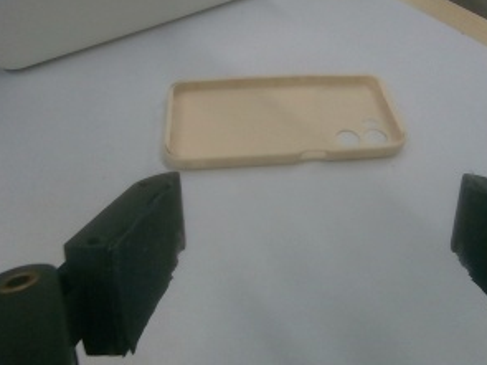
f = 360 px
- Quick question, how long is the tan case?
(a) 621 millimetres
(b) 169 millimetres
(c) 324 millimetres
- b
